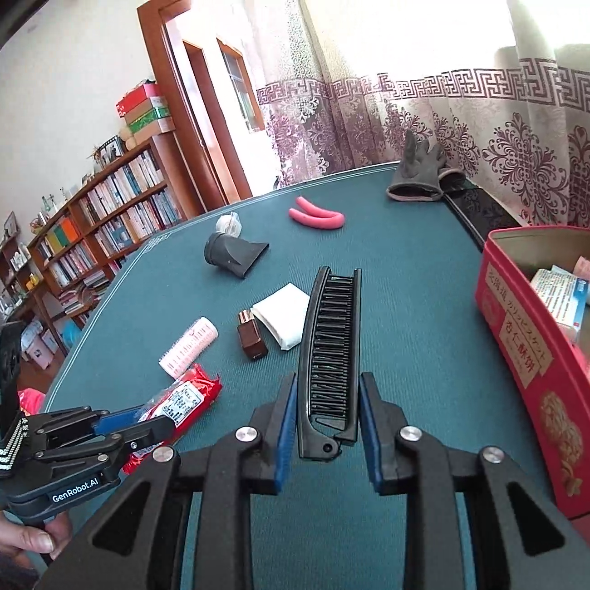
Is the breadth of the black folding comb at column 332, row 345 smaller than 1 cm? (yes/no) No
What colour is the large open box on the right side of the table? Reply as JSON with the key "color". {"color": "red"}
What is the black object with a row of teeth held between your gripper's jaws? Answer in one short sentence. It is a black folding comb.
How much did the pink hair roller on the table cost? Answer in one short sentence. I can't tell from the photo what the hair roller cost.
